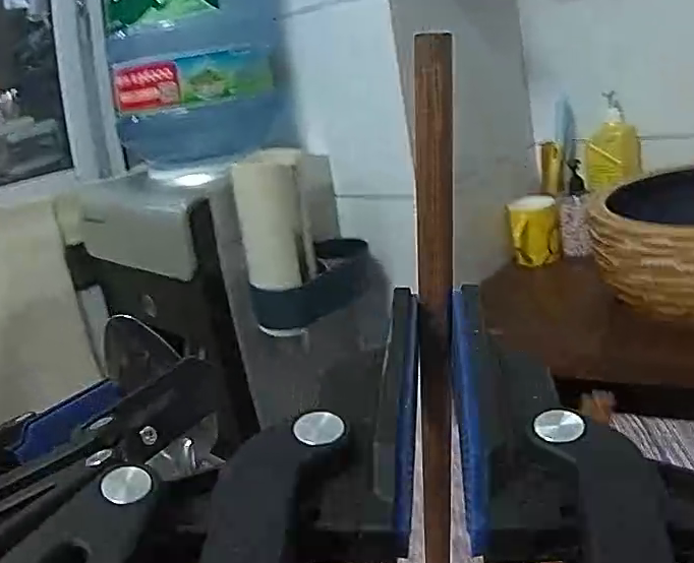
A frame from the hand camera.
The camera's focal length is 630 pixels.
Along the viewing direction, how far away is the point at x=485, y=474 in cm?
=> 7.8
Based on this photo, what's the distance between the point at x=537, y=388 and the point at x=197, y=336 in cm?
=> 81.5
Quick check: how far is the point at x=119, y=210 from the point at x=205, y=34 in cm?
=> 28.1
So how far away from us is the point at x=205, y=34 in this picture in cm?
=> 79.5
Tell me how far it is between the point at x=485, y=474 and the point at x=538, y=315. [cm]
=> 81.4
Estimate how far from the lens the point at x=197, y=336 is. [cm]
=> 86.7
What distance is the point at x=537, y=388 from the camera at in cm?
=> 9.0
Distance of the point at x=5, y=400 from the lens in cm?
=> 91.6
